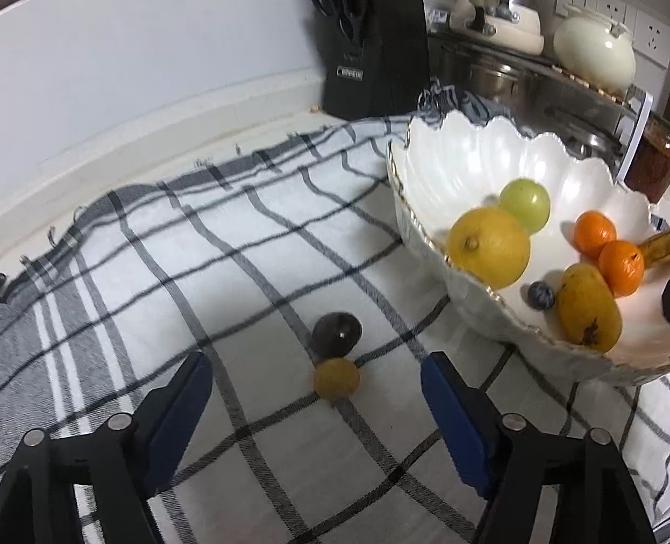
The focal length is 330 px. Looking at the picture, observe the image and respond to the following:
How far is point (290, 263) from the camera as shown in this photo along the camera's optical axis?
232mm

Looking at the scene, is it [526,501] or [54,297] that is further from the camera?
[54,297]

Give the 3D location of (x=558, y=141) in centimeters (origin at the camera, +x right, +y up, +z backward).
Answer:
(24.5, 14.0, -27.9)

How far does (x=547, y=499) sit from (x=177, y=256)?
29.5cm

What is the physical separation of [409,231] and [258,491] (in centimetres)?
15.4

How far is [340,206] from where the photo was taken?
28.0 centimetres

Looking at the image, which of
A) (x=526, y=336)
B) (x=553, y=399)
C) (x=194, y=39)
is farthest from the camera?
(x=194, y=39)

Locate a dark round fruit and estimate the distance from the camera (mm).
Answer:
(336, 333), 172 mm

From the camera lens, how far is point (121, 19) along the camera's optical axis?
0.207m

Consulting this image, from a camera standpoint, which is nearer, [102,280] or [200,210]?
[102,280]

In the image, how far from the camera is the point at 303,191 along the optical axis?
29.2cm

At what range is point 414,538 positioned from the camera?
0.115m

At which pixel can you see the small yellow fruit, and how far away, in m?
(335,377), 0.157 m

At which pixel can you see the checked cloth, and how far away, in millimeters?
(223, 258), 233 millimeters

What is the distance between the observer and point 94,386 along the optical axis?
0.155m

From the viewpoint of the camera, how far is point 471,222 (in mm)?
178

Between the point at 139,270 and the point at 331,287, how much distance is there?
14.6cm

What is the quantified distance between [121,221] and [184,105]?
0.170m

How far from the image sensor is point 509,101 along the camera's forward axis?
0.438 metres

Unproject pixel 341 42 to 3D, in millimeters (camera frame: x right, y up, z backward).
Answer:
(13, 295, -352)
